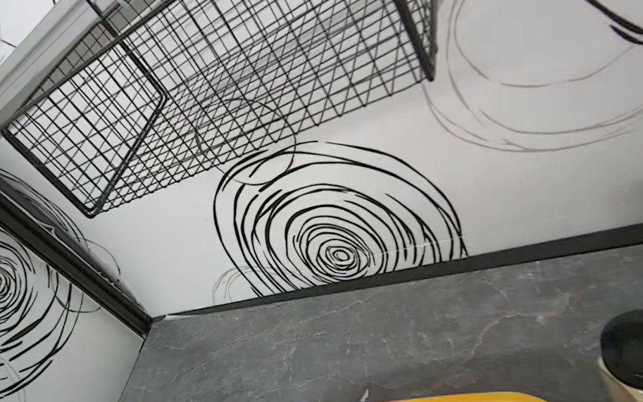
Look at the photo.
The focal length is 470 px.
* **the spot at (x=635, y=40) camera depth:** 39.8 cm.
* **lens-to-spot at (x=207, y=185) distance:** 59.6 cm.
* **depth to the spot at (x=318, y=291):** 66.3 cm.
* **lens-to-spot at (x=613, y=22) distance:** 39.2 cm.
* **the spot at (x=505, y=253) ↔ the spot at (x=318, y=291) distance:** 24.1 cm.
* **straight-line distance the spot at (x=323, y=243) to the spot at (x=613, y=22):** 34.8 cm.
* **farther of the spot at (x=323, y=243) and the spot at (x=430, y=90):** The spot at (x=323, y=243).
